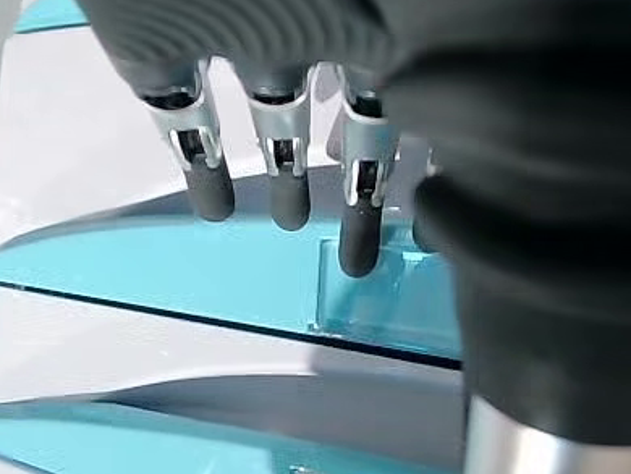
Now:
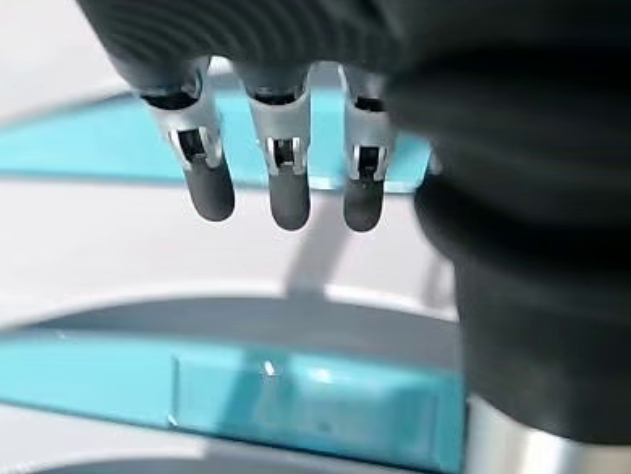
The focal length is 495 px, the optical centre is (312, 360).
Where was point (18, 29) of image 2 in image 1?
out of view
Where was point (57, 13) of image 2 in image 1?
out of view
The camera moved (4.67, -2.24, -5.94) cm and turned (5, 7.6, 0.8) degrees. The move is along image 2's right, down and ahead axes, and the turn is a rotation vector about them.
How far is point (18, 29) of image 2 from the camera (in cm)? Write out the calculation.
Match in image 1: out of view, so can't triangulate
Depth ≈ 25.9 cm
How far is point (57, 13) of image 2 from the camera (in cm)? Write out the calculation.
Match in image 1: out of view, so can't triangulate
Depth ≈ 25.2 cm
